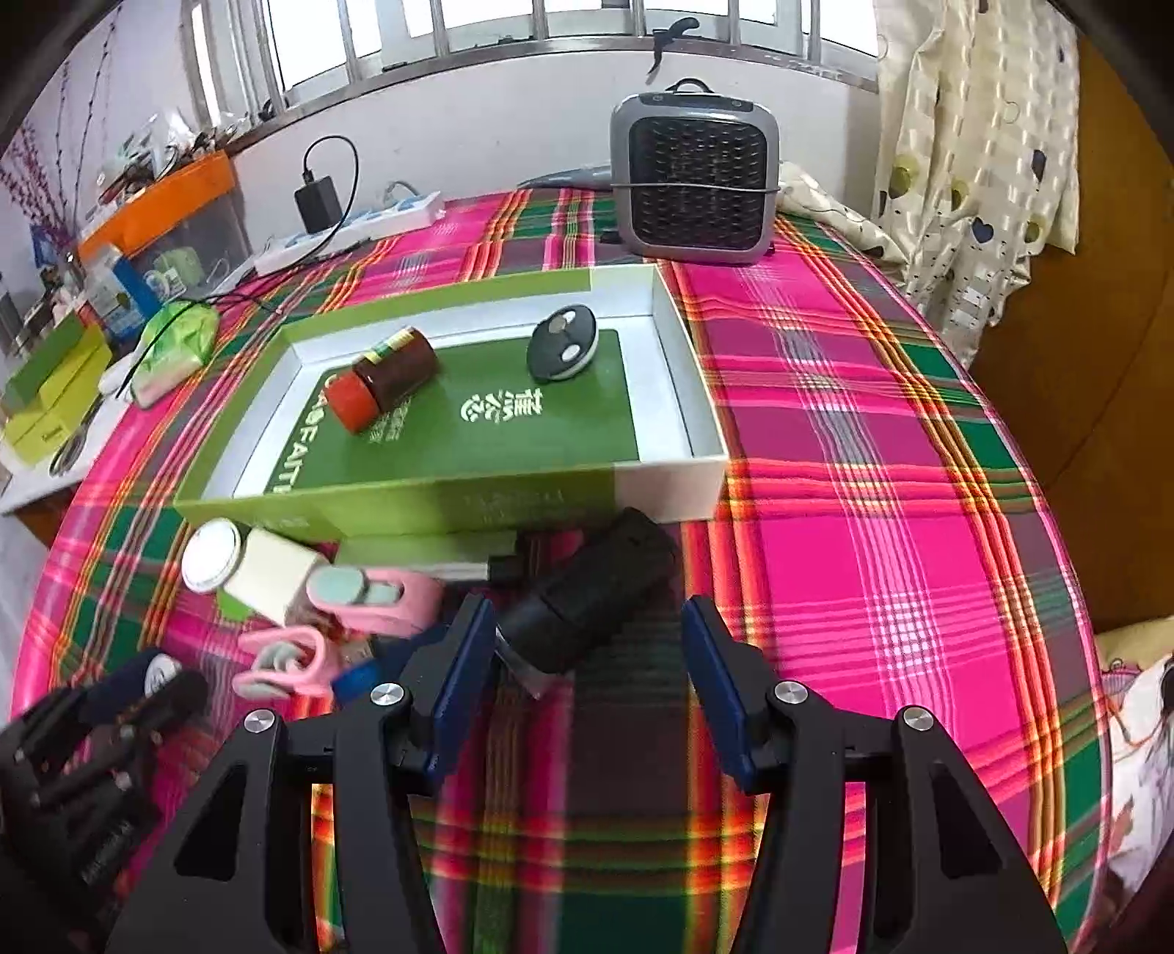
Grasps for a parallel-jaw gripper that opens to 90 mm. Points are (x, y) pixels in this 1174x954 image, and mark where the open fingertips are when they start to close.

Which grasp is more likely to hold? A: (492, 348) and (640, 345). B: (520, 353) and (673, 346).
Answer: A

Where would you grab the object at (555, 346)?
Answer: [[513, 354], [617, 352]]

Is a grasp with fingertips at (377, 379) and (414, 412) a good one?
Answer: Yes

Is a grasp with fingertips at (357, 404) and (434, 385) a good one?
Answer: No

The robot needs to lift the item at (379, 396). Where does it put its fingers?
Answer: [[327, 433], [445, 356]]

